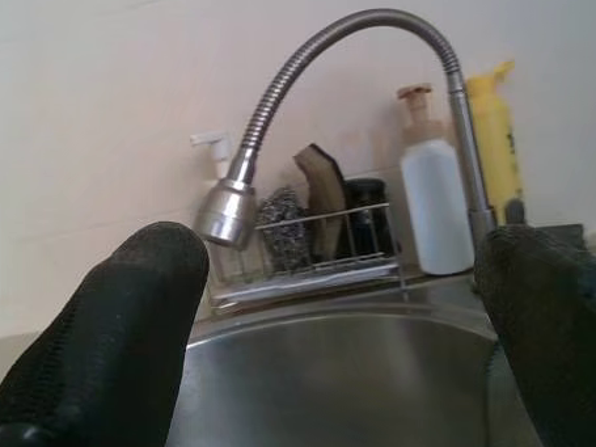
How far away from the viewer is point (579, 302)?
69 millimetres

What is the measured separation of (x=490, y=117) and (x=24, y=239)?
0.547 meters

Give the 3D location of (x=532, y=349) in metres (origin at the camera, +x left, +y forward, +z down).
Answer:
(-0.037, 0.083, 0.020)

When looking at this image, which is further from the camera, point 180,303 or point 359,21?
point 359,21

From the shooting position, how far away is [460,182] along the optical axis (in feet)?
1.627

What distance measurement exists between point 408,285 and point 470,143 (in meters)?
0.153

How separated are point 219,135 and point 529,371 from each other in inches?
19.32

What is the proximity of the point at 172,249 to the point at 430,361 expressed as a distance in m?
0.389

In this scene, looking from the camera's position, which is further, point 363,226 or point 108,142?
point 108,142

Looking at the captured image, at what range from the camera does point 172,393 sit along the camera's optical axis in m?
0.086

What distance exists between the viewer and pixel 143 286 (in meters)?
0.075

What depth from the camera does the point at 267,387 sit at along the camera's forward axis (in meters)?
0.502

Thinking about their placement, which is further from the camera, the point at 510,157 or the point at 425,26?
the point at 510,157

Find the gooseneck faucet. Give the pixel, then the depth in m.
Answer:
[320, 50], 0.405 m

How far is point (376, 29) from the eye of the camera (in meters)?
0.552

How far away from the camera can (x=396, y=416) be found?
0.469 metres

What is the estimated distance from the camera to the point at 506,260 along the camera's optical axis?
9.2cm

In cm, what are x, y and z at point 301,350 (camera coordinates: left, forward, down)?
(-0.4, 50.1, 11.7)
